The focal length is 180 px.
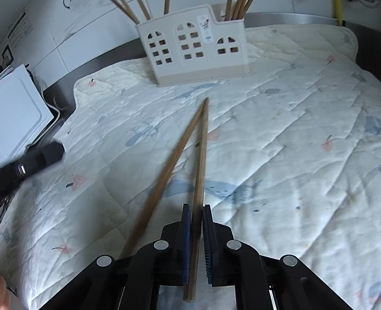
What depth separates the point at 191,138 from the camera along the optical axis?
203mm

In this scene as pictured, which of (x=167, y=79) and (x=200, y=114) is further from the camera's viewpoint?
(x=167, y=79)

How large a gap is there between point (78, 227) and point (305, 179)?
0.220 m

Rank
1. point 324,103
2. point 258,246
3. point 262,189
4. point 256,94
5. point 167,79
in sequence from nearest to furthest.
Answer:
point 258,246
point 262,189
point 324,103
point 256,94
point 167,79

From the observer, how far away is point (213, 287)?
9.2cm

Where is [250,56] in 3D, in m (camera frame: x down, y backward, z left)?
(-0.220, -0.349, -0.132)

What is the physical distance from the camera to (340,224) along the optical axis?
0.299 ft

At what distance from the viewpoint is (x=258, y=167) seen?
151 mm

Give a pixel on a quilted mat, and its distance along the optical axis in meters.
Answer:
(313, 140), 0.153 meters

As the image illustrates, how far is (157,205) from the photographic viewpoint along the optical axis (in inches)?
5.88

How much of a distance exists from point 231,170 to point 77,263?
168 mm

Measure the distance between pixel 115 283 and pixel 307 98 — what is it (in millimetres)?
279

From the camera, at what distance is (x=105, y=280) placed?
0.054 m

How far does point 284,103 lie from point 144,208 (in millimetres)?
207

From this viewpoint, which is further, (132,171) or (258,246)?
(132,171)

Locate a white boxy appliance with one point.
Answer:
[4,118]

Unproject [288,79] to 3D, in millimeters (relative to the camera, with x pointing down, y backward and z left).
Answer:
(-127, -257, -162)

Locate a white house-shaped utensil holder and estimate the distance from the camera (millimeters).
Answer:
[194,47], 283 millimeters

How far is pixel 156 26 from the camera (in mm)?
265

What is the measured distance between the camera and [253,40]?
0.322m
